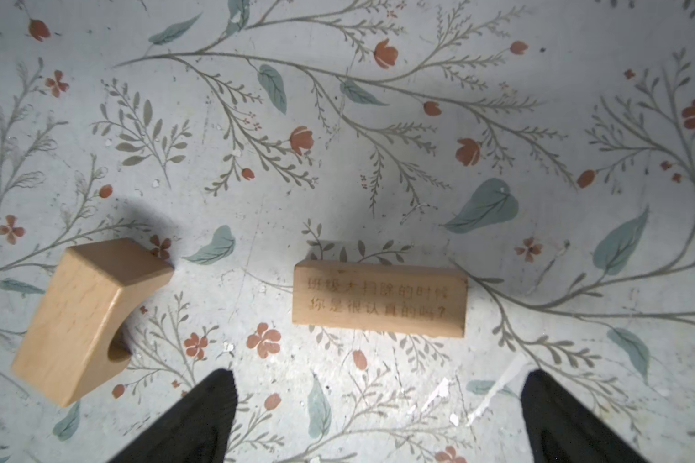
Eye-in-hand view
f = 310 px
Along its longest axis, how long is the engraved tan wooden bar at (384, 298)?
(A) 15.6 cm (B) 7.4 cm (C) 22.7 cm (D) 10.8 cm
(B) 7.4 cm
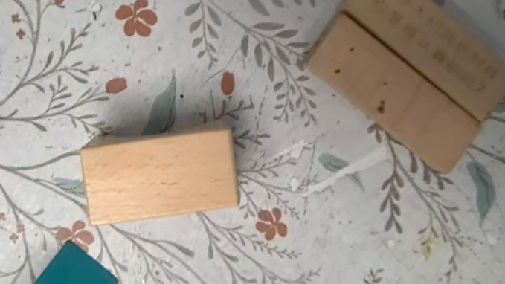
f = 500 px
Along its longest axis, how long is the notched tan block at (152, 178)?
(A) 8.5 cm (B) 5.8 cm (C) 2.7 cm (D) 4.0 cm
(B) 5.8 cm
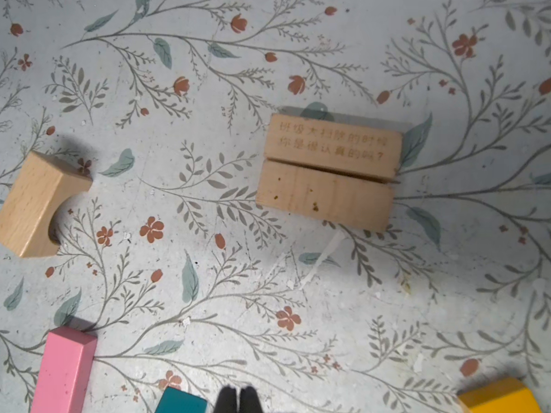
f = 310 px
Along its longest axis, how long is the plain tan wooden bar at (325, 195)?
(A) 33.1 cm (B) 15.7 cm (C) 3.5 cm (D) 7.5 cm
(D) 7.5 cm
